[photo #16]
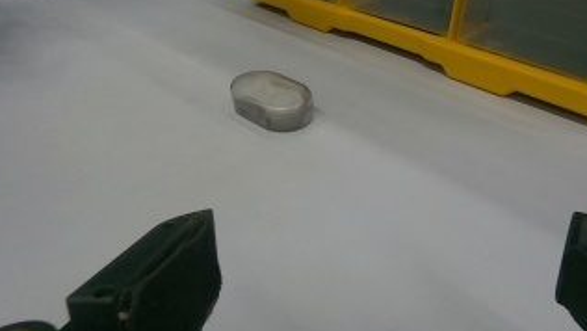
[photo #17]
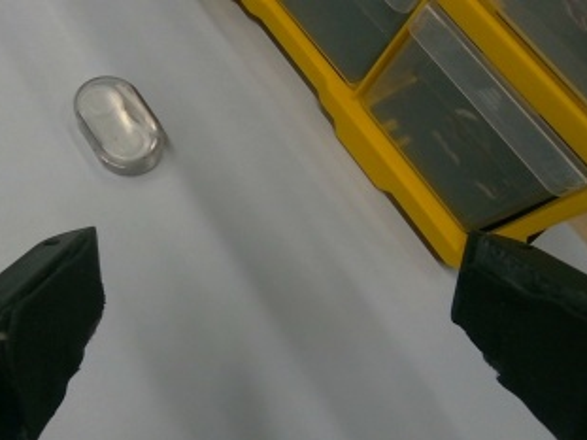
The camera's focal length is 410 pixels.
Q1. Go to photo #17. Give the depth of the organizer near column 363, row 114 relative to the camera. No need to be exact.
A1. Approximately 28 cm.

